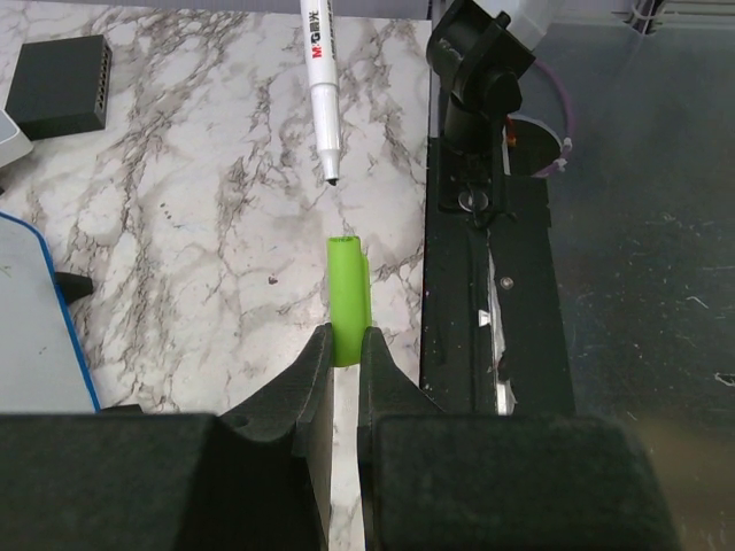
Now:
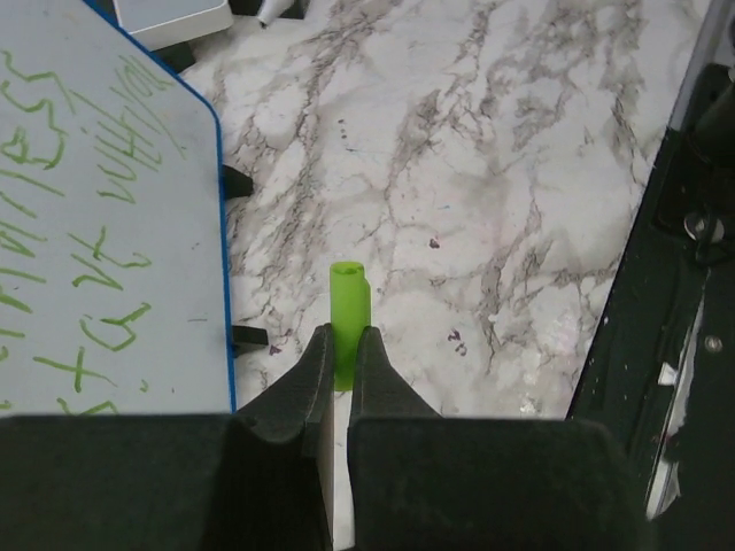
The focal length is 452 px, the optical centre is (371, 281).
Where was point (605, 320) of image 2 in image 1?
[427, 293]
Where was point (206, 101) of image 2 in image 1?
[24, 223]
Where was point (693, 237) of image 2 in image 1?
[468, 210]
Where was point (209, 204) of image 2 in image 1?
[49, 311]
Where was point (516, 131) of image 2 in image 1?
[315, 171]
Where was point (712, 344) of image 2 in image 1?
[506, 283]
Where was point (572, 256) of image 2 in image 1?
[387, 253]
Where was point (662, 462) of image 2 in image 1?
[498, 384]
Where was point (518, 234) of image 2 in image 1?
hidden
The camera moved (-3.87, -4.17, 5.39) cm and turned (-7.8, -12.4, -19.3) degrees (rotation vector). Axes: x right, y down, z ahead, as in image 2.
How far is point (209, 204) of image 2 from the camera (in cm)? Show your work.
Same point in image 1: (49, 311)
Lens distortion: small
Without the rotation = (49, 311) rotated by (7.8, 12.4, 19.3) degrees = (191, 168)
Shift in y = 168 - 204 = -36 px
Pixels from centre = 168 - 281 = -113 px
Depth = (focal length × move down - pixels from centre × move ahead) / shift = (452 × (-4.17) - (-113) × 5.39) / (-36) = (-1884.84 - (-609.07)) / (-36) = -1275.77 / (-36) = 35.4 cm
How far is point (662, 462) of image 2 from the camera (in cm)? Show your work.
Same point in image 1: (498, 384)
Lens distortion: small
Without the rotation = (498, 384) rotated by (7.8, 12.4, 19.3) degrees = (570, 382)
Shift in x = 570 - 662 = -92 px
Pixels from centre = 570 - 371 = 199 px
Depth = (focal length × move right - pixels from centre × move ahead) / shift = (452 × (-3.87) - 199 × 5.39) / (-92) = (-1749.24 - 1072.61) / (-92) = -2821.85 / (-92) = 30.7 cm
